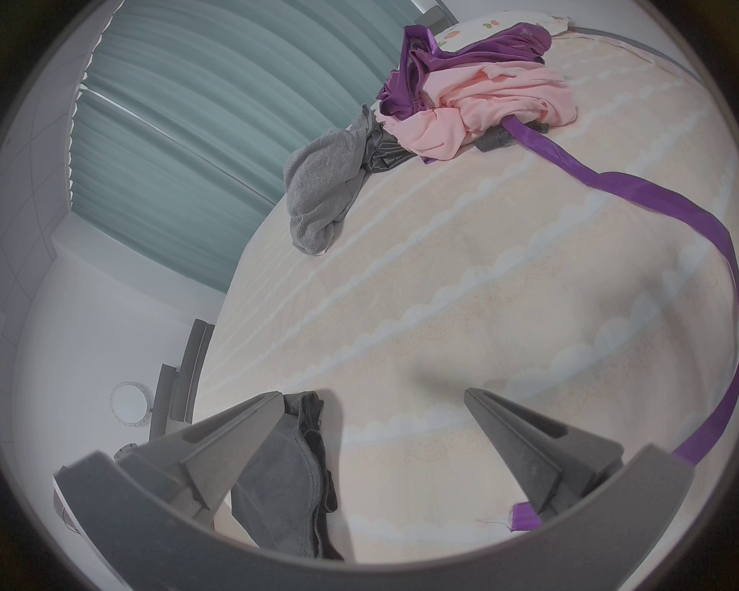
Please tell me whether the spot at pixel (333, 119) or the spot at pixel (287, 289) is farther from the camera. the spot at pixel (333, 119)
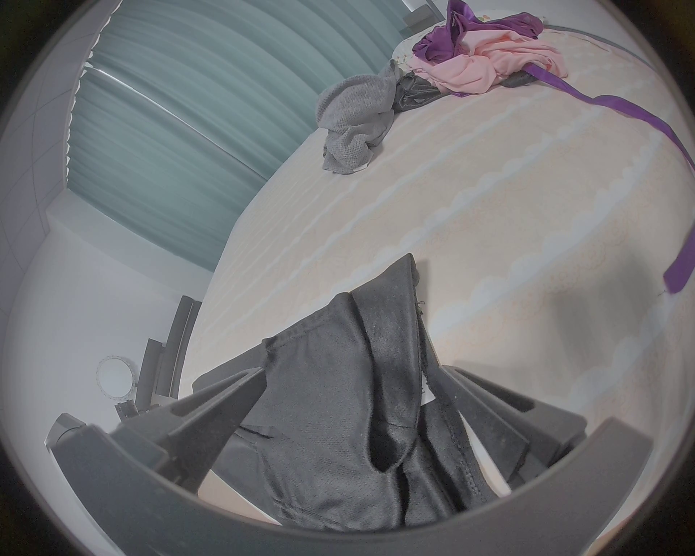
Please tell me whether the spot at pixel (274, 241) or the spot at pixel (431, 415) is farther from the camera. the spot at pixel (274, 241)
